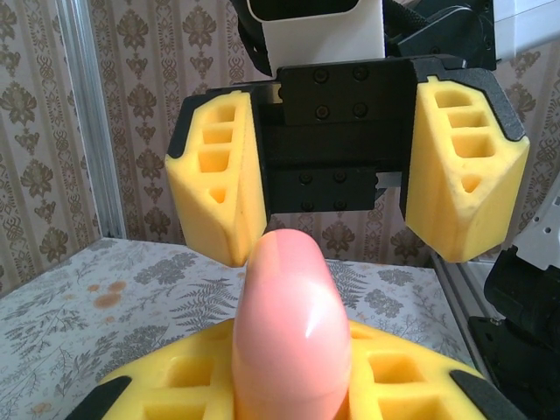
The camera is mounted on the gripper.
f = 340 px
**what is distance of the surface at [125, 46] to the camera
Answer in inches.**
About 26.9 inches

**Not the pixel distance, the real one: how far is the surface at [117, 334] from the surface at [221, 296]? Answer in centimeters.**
About 15.9 centimeters

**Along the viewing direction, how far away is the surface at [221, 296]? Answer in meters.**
About 0.555 meters

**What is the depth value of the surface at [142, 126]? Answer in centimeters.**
About 73.4 centimeters

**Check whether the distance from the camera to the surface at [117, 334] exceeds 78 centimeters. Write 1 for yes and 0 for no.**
0

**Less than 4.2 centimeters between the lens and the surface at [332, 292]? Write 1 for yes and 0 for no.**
0

